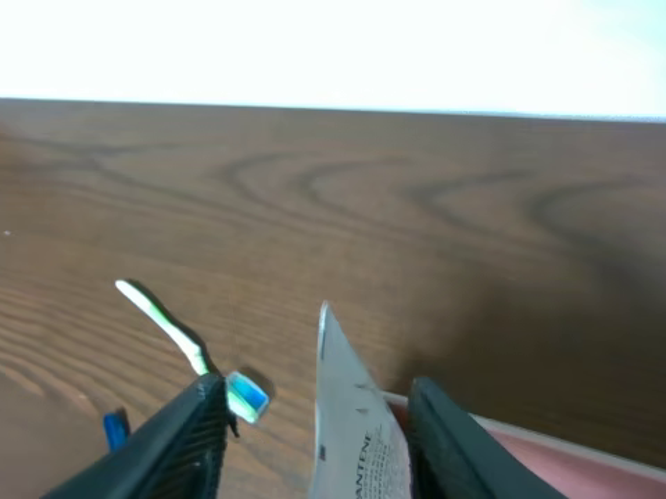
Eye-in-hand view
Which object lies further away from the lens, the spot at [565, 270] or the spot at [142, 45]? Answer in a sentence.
The spot at [142, 45], it's more distant.
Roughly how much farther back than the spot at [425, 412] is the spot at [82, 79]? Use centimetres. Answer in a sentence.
Depth difference is 46.4 cm.
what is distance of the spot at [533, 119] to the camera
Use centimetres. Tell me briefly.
Approximately 41.4 cm.
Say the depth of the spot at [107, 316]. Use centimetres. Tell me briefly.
Roughly 39.2 cm.
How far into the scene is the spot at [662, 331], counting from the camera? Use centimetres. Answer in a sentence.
The depth is 30.2 cm.
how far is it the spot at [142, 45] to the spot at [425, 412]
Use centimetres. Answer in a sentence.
I get 51.1 cm.
